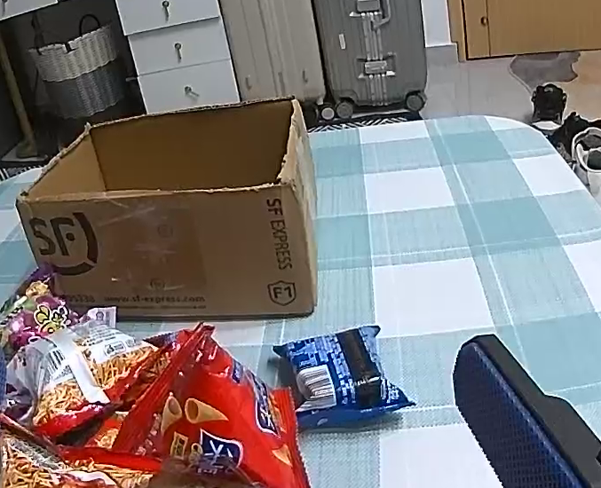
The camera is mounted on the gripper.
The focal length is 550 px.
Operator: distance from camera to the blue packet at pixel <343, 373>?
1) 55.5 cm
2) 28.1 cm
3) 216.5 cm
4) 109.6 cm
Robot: 2
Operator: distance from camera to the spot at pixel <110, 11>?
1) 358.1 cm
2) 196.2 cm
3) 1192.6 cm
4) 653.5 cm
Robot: 2
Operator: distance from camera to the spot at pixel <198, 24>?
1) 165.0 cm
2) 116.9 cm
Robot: 1
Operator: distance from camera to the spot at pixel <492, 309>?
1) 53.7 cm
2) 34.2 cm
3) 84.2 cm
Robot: 2
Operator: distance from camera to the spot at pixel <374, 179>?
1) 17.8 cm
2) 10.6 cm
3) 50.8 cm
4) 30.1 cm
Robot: 3
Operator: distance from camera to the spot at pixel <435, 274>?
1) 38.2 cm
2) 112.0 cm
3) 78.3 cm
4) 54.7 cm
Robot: 1
